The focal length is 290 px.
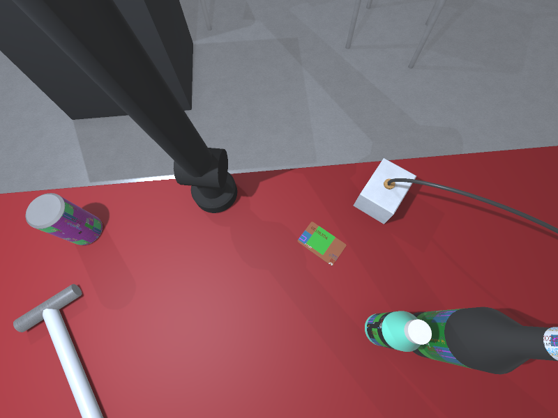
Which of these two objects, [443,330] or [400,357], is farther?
[400,357]

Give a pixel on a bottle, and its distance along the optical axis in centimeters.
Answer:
(397,331), 40.7 centimeters

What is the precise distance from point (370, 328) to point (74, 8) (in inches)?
21.44

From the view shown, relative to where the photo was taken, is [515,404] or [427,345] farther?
[515,404]

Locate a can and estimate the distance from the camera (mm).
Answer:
(63, 219), 512 mm

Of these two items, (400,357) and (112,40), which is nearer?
(112,40)

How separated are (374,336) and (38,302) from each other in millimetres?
630

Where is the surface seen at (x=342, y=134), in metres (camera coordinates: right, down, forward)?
(0.327, -0.389, 1.524)

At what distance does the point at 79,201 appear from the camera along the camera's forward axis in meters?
0.644

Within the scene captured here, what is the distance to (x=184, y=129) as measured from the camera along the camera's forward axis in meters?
0.373

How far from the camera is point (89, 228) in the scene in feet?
1.892

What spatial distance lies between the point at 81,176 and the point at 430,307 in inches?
62.80

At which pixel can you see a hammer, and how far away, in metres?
(63, 347), 0.515 metres

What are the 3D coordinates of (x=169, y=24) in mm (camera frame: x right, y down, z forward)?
(-495, -831, 1325)

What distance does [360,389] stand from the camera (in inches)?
19.90

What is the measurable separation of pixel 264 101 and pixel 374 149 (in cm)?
64.8

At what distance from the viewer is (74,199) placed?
2.118 ft

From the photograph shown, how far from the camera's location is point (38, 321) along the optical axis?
54.0cm

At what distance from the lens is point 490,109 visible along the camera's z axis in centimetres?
156.6

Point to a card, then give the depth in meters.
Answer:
(321, 243), 0.599 meters

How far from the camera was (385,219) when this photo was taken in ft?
1.943
